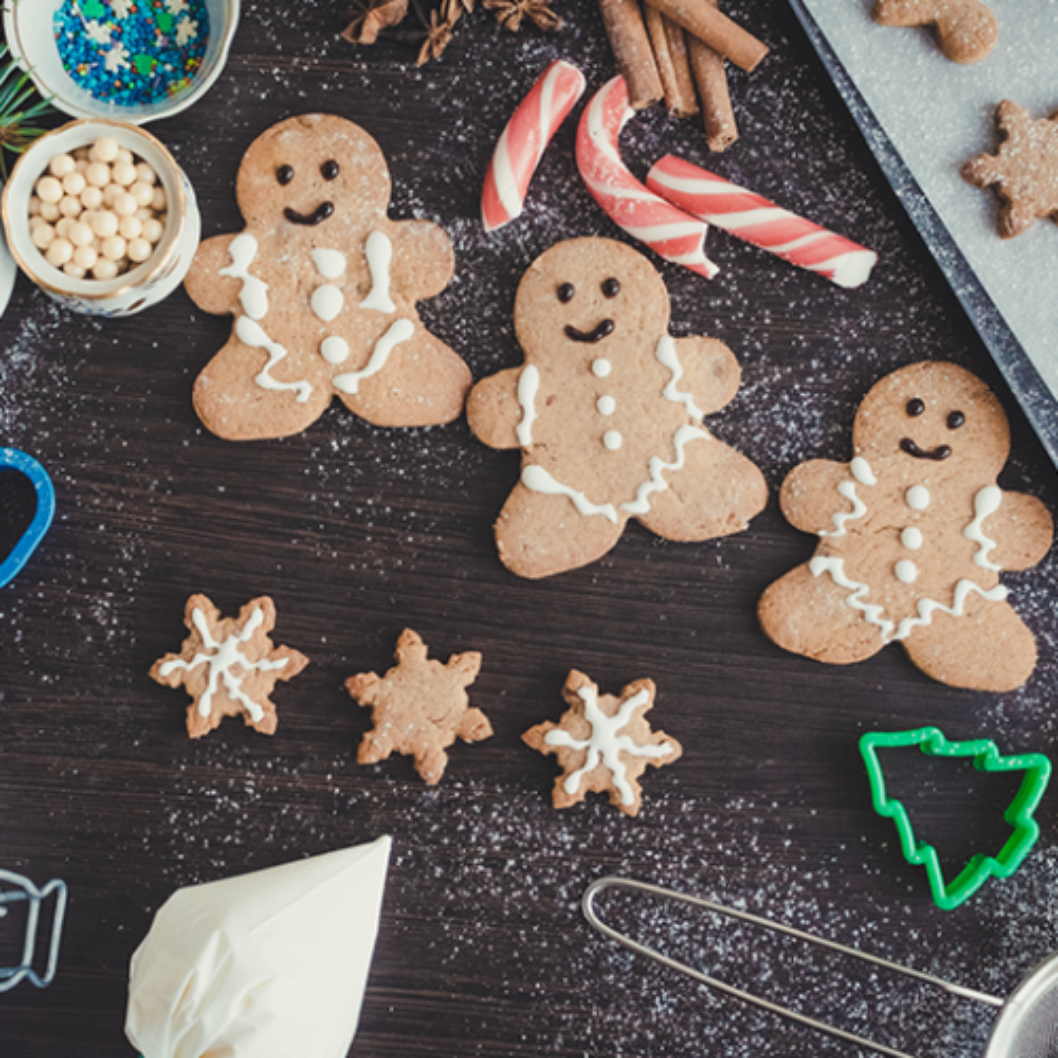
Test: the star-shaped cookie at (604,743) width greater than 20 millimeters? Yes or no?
yes
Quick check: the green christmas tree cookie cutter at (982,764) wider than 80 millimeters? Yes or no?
no
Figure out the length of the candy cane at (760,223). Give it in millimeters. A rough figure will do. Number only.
69
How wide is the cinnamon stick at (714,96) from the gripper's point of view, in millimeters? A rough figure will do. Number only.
8
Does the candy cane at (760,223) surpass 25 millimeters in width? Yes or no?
no
